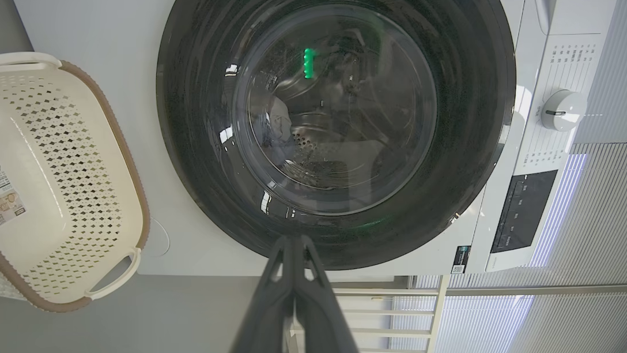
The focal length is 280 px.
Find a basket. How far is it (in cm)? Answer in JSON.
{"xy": [41, 209], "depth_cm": 43.1}
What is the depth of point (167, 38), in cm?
35.0
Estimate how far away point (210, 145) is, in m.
0.41
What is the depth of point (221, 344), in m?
1.08
